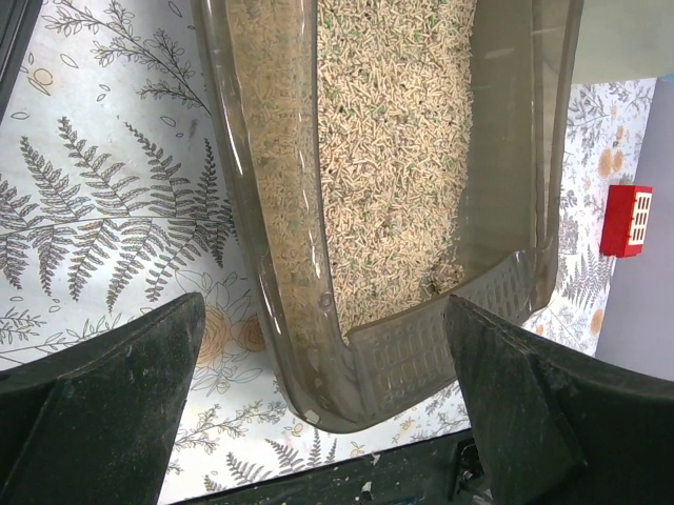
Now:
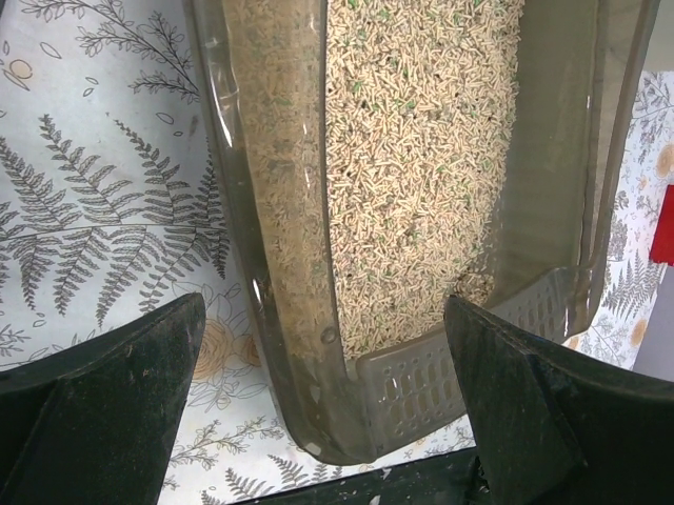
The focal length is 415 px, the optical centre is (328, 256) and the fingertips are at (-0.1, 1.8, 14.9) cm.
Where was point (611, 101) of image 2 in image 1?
[550, 104]
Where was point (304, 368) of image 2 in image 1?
[303, 335]
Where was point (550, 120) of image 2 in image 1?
[501, 123]
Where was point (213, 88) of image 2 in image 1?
[220, 88]
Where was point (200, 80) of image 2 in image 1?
[209, 81]
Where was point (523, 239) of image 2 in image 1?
[487, 231]
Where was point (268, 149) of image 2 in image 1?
[260, 147]
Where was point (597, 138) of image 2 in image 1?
[542, 137]
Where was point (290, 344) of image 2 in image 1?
[289, 314]
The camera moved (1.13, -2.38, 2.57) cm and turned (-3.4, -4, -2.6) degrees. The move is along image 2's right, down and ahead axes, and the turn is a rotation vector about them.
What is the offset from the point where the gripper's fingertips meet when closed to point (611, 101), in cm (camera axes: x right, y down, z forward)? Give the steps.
In image 1: (550, 104)
Lens distortion: small
With the camera's turn undone = (550, 104) rotated by (3.4, 4, 2.6) degrees = (603, 80)
Shift in y = 80 - 101 = -21 px
Pixels from centre = 80 - 256 = -176 px
Depth = (focal length * move down - pixels from centre * move ahead) / shift = (415 * (-2.38) - (-176) * 2.57) / (-21) = (-987.7 - (-452.32)) / (-21) = -535.38 / (-21) = 25.5 cm
Right of the camera ≈ 17.7 cm
Down from the camera ≈ -9.7 cm
From the fingertips = (right, down, depth) - fingertips = (17.7, -9.7, 25.5) - (-0.1, 1.8, 14.9) = (17.8, -11.5, 10.6) cm
Between the fingers? no
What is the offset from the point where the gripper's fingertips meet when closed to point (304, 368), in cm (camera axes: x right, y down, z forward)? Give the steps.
In image 1: (303, 335)
Lens distortion: small
With the camera's turn undone = (303, 335) rotated by (3.4, 4, 2.6) degrees = (329, 309)
Shift in y = 309 - 368 = -59 px
Pixels from centre = 309 - 256 = 53 px
Depth = (focal length * move down - pixels from centre * move ahead) / shift = (415 * (-2.38) - 53 * 2.57) / (-59) = (-987.7 - 136.21) / (-59) = -1123.91 / (-59) = 19.0 cm
Right of the camera = (x - centre x) * depth / focal length = (304 - 328) * 19.0 / 415 = -1.1 cm
Down from the camera = (y - centre y) * depth / focal length = (368 - 256) * 19.0 / 415 = 5.1 cm
From the fingertips = (right, down, depth) - fingertips = (-1.1, 5.1, 19.0) - (-0.1, 1.8, 14.9) = (-1.0, 3.3, 4.1) cm
Between the fingers? no
